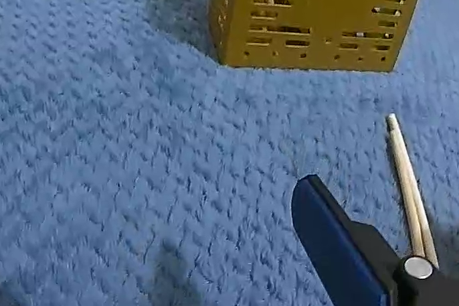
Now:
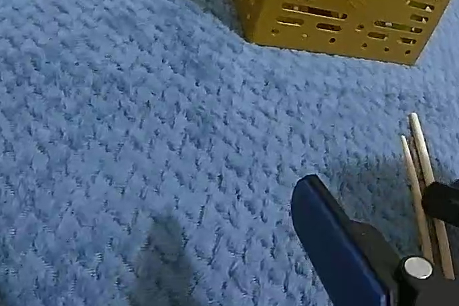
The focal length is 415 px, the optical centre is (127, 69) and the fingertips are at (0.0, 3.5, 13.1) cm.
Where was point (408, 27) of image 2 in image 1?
[380, 35]
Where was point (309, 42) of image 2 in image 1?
[281, 59]
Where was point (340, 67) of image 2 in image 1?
[313, 79]
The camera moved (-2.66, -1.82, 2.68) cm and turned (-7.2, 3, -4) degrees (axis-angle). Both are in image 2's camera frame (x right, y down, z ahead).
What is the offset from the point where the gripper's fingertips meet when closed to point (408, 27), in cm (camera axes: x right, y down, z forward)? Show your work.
Same point in image 1: (380, 35)
Lens distortion: too large to triangulate
Estimated depth ≈ 25.4 cm
Right of the camera ≈ 20.7 cm
Down from the camera ≈ -3.1 cm
Offset = (right, down, depth) - fingertips = (20.7, -3.1, 25.4) - (0.0, 3.5, 13.1) = (20.7, -6.6, 12.3) cm
If I closed now, would that point be between the fingertips? no
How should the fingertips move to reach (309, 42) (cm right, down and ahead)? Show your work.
Same point in image 1: (281, 59)
Lens distortion: too large to triangulate
Estimated depth ≈ 26.5 cm
Right of the camera ≈ 12.5 cm
Down from the camera ≈ -1.8 cm
Offset = (right, down, depth) - fingertips = (12.5, -1.8, 26.5) - (0.0, 3.5, 13.1) = (12.5, -5.3, 13.4) cm
If I closed now, would that point be between the fingertips? no
